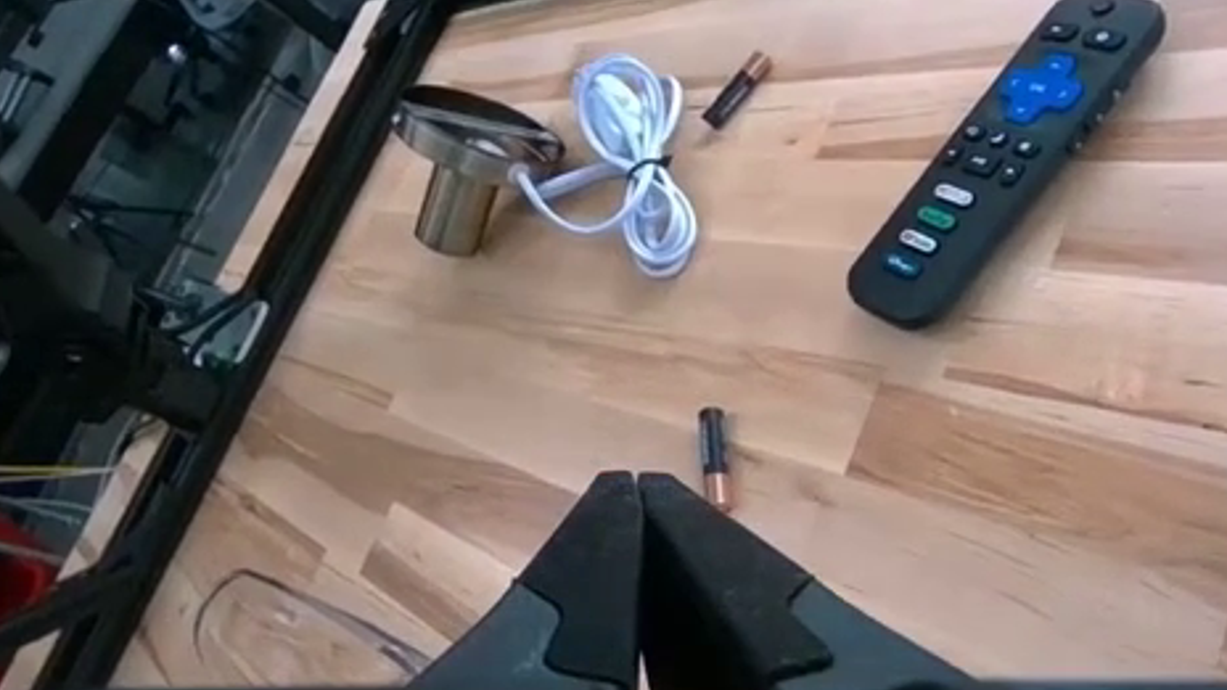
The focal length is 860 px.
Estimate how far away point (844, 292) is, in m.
0.349
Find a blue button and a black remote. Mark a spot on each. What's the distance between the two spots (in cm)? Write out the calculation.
Blue button: pixel (903, 265), depth ≈ 31.2 cm
Black remote: pixel (1061, 83), depth ≈ 30.0 cm
Offset in the image plane ≈ 8.2 cm
Depth offset = 31.2 − 30.0 = 1.2 cm
Distance = √(offset in the image plane² + depth offset²) = √(8.2² + 1.2²) = 8.3 cm
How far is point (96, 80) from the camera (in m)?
0.952
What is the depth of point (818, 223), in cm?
37.3
